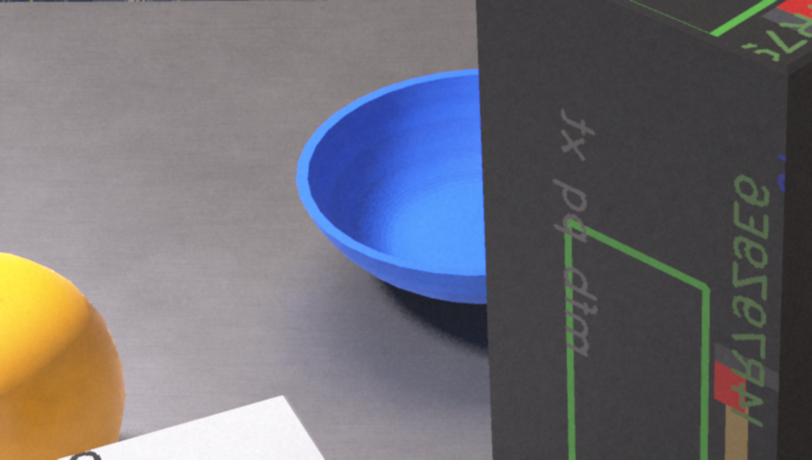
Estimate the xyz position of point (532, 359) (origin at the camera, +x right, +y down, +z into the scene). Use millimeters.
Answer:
(19, 19, 445)

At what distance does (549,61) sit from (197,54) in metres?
0.526

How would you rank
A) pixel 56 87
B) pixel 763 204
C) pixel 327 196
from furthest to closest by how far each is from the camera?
pixel 56 87 → pixel 327 196 → pixel 763 204

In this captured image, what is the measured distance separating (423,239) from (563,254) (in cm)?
40.6

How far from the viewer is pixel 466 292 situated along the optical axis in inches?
31.02

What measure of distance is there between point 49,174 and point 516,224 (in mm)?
460

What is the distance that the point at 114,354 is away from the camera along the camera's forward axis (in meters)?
0.730

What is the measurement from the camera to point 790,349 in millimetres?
407

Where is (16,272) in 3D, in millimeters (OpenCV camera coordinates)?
(-93, 10, 723)

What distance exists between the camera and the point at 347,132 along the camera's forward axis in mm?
846

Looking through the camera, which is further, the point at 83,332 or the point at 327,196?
the point at 327,196

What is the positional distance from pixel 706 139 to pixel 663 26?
0.053 ft

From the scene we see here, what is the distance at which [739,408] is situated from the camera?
0.416 m

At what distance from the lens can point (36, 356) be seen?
706 millimetres

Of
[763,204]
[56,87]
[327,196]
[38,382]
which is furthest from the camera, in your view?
[56,87]

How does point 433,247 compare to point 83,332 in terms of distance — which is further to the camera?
point 433,247

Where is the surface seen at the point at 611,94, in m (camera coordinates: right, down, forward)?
(0.028, -0.018, 0.406)

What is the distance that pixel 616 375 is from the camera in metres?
0.432

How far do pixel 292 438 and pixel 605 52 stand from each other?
0.421 ft

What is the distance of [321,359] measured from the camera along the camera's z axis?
0.797 metres

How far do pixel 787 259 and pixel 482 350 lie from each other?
0.402 m

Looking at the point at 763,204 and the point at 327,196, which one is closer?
the point at 763,204

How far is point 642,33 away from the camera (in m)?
0.397
